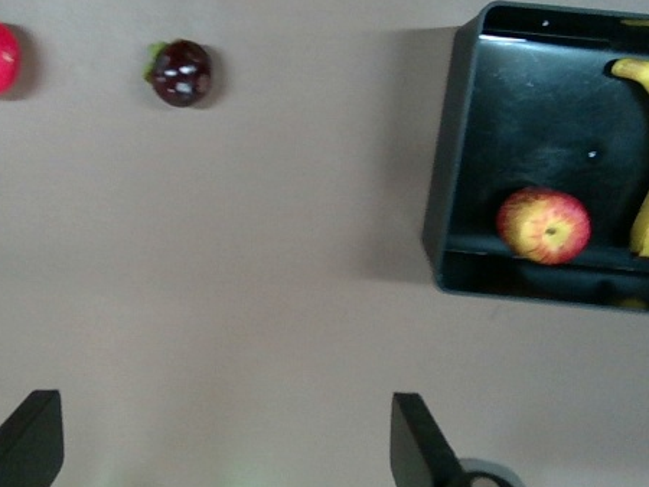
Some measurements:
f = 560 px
<question>If the apple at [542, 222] is struck on the side facing toward the small dark fruit at [178, 74], which way does it get knocked from the camera's view, left or right?</question>
<answer>Right.</answer>
<question>From the camera's view, which of the two is not the leftmost: the small dark fruit at [178, 74] or the apple?</question>
<answer>The apple.</answer>
